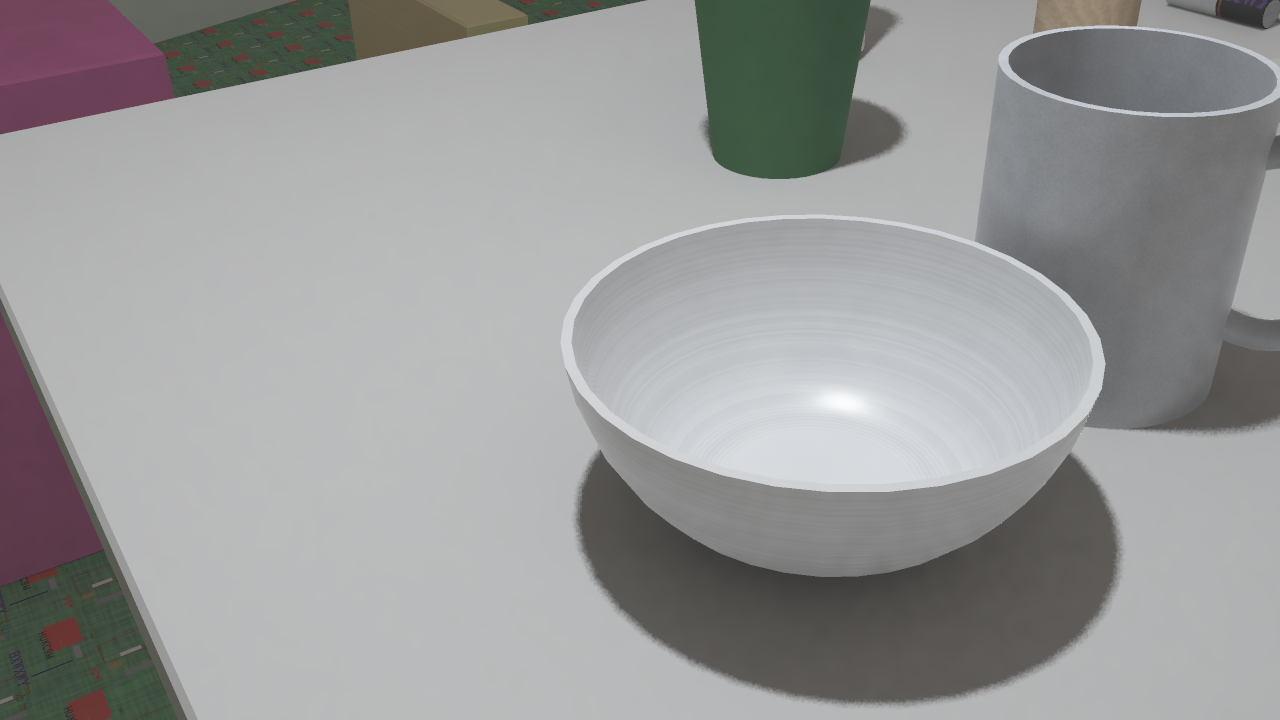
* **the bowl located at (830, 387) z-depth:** 411 mm
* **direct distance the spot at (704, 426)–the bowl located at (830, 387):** 45 mm
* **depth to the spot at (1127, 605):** 337 mm
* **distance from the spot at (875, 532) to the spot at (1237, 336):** 179 mm
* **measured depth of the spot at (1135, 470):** 387 mm
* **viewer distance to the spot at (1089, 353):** 337 mm
